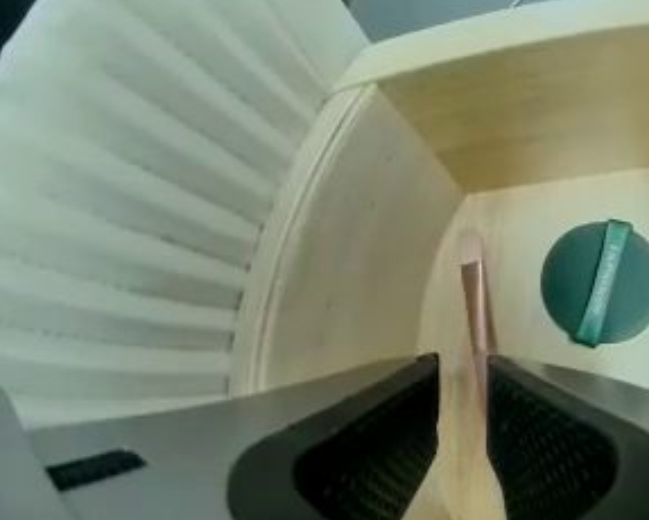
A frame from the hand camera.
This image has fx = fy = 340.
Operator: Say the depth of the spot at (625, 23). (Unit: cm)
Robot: About 5.2 centimetres from the camera.
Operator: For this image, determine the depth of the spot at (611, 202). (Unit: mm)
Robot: 123 millimetres from the camera.
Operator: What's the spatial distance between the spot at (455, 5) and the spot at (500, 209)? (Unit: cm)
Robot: Around 101.3 centimetres, point to point.
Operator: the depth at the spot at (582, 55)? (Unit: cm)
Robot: About 6.8 centimetres.
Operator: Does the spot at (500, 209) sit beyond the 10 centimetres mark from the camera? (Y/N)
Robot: Y
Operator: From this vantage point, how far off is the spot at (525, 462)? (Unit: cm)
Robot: Estimated at 8.5 centimetres.
